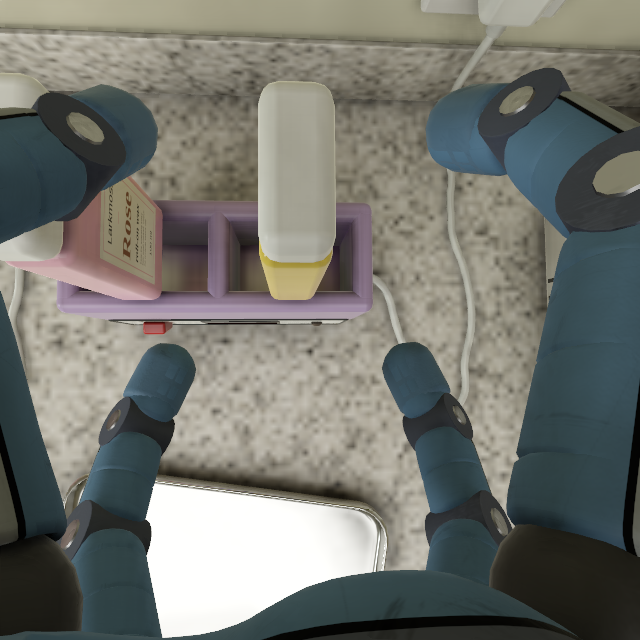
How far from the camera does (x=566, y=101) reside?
0.261 ft

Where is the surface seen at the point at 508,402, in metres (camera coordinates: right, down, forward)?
(0.153, 0.067, 0.395)

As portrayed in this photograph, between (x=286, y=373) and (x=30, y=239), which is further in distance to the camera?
(x=286, y=373)

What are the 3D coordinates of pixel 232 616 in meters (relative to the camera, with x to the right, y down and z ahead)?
(-0.066, 0.224, 0.367)

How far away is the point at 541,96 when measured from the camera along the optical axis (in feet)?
0.28

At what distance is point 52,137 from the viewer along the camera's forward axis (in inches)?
3.02

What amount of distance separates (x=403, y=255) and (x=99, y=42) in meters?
0.26

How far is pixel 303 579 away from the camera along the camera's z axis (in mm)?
372

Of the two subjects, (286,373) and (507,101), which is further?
(286,373)

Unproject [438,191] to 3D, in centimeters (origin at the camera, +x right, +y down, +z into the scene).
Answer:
(9.8, -10.6, 40.1)

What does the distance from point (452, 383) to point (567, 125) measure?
0.34 meters

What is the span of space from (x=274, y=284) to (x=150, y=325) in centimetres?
16.5

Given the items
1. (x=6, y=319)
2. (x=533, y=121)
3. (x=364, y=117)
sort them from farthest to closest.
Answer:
1. (x=364, y=117)
2. (x=533, y=121)
3. (x=6, y=319)

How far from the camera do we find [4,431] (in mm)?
47

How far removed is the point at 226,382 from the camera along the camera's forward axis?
0.38 meters

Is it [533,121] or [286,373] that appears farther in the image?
[286,373]

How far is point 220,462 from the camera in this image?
37.6 centimetres

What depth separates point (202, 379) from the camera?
37.9 cm

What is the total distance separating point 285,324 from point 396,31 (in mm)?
216

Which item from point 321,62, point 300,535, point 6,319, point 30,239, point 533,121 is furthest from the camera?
point 300,535

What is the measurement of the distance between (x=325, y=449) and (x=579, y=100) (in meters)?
0.34

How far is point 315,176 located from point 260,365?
265 millimetres

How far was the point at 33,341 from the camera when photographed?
0.37 metres
